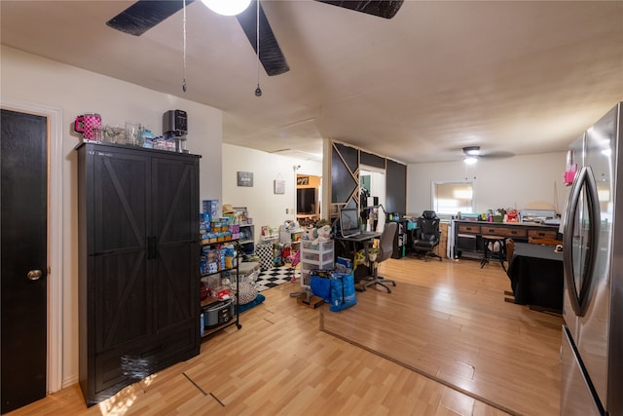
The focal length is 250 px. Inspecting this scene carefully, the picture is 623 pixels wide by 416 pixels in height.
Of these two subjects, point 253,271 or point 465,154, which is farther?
point 465,154

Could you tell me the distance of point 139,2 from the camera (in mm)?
1083

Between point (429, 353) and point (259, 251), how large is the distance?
3.44 meters

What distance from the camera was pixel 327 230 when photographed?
3869 millimetres

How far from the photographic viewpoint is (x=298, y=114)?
10.1ft

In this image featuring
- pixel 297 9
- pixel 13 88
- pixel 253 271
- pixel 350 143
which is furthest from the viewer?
pixel 350 143

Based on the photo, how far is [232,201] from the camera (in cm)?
473

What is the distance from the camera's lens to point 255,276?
148 inches

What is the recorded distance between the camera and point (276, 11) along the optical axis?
1394 mm

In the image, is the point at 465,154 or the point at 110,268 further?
the point at 465,154

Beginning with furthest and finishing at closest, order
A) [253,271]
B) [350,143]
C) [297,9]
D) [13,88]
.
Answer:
[350,143]
[253,271]
[13,88]
[297,9]

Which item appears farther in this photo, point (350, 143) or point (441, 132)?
point (350, 143)

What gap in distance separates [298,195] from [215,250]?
180 inches

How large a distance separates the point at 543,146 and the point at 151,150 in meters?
6.33

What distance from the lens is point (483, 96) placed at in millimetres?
2523

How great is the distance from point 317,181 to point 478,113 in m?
4.68

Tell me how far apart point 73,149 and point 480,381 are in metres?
3.71

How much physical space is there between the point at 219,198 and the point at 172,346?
150cm

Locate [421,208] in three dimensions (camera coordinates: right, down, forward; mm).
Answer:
(3065, 27, 7109)

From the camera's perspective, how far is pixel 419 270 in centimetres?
513

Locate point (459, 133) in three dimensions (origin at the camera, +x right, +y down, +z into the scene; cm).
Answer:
(228, -114, 391)

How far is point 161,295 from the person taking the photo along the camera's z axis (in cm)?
212

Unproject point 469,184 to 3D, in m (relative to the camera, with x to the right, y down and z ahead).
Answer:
(4.00, -0.59, 6.42)
